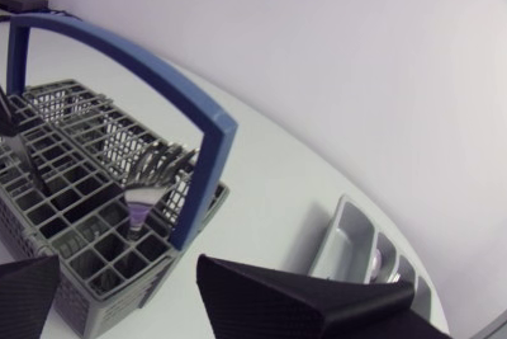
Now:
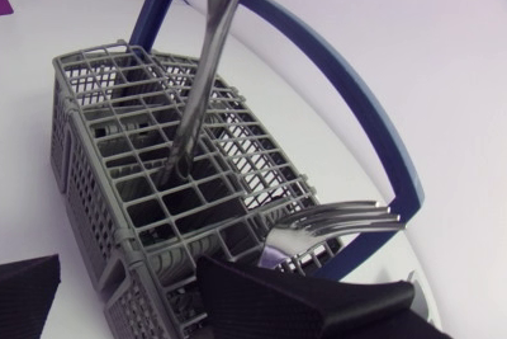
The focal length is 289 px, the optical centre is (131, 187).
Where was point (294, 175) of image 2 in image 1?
[153, 138]
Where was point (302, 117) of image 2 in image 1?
hidden
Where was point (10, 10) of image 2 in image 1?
out of view
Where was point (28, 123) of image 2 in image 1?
out of view
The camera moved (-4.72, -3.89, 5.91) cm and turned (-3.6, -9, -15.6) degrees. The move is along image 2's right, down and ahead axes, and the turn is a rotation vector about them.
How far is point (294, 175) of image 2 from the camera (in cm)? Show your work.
In image 1: (153, 138)
Lens distortion: too large to triangulate
Depth by eye ≈ 18.7 cm
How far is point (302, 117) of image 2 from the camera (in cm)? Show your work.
In image 1: hidden, so can't triangulate
Depth by eye ≈ 51.3 cm
